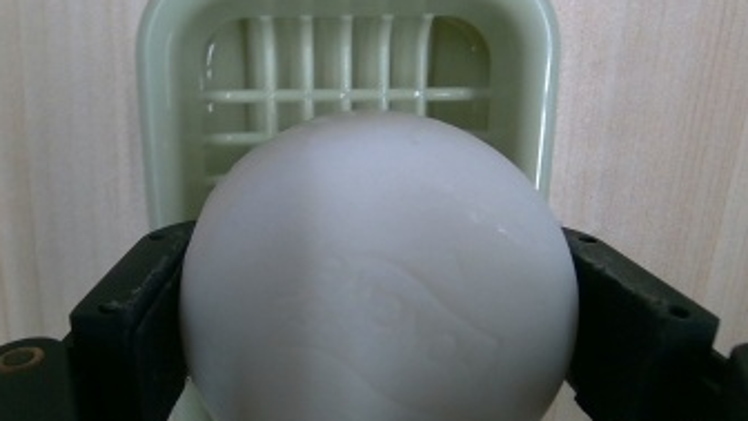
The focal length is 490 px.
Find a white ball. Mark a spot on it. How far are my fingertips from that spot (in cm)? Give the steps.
Where the fingertips would meet: pixel (364, 255), depth ≈ 11.4 cm
White ball: pixel (379, 295), depth ≈ 6.8 cm
Forward = object depth - fingertip depth = 6.8 - 11.4 = -4.6 cm
Right of the fingertips ≈ -0.2 cm
Down from the fingertips ≈ 0.3 cm
Straight-line distance = sqrt(forward^2 + right^2 + down^2) = sqrt((-4.6)^2 + (-0.2)^2 + 0.3^2) = 4.6 cm
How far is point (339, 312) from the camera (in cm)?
6.9
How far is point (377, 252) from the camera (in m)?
0.068
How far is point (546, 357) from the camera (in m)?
0.072
